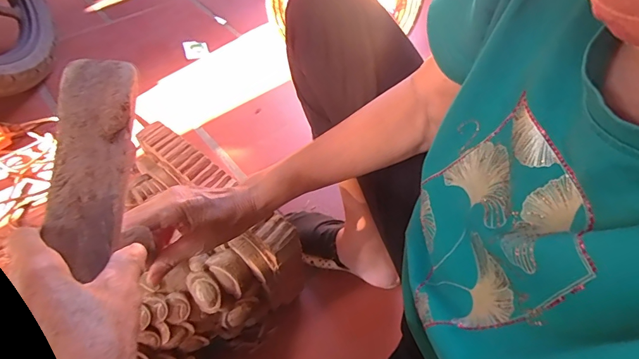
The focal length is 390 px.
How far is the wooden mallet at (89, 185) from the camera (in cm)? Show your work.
Endpoints: (107, 59), (78, 281)
Physical span ≈ 15.8 cm
Apparent span = √((107 − 78)² + (281 − 59)²) = 224 px
Distance from the camera = focal length × physical span ÷ apparent span = 390 × 15.8 ÷ 224 = 27.5 cm
